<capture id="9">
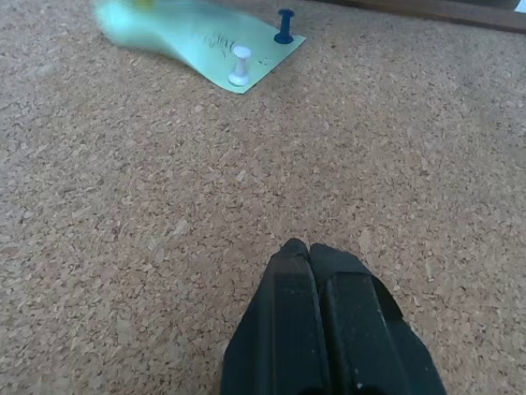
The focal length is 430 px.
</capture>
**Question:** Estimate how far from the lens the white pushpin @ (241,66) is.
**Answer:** 15.4 centimeters

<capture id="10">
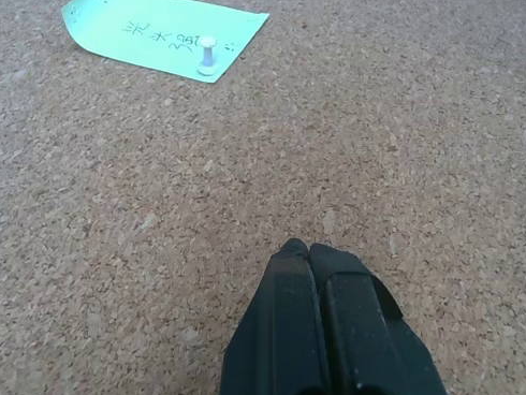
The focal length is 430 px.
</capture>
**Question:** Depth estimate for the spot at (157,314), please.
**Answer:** 9.7 centimeters

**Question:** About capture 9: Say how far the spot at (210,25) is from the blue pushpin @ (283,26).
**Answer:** 3.2 centimeters

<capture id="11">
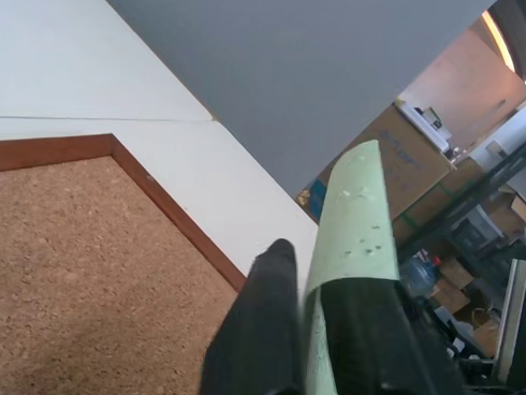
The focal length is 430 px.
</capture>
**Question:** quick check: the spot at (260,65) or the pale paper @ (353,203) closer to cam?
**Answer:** The pale paper @ (353,203)

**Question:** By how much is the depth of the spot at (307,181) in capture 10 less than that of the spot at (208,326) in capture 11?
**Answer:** 10.3 centimeters

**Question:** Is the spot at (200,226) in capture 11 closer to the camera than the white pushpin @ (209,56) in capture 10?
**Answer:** No

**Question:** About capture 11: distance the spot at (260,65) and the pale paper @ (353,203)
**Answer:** 71.1 centimeters

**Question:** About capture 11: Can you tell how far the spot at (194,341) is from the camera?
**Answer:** 21.0 centimeters

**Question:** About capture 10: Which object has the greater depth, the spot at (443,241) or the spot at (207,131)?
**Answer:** The spot at (207,131)

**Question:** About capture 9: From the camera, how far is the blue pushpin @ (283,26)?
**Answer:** 17.9 centimeters

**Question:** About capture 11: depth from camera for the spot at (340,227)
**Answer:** 9.3 centimeters

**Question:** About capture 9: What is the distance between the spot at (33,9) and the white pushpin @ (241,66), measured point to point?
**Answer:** 10.8 centimeters

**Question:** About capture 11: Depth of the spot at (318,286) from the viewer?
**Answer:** 7.7 centimeters

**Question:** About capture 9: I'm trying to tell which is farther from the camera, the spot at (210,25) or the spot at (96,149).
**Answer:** The spot at (210,25)

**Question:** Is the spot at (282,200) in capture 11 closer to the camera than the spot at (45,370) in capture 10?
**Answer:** No

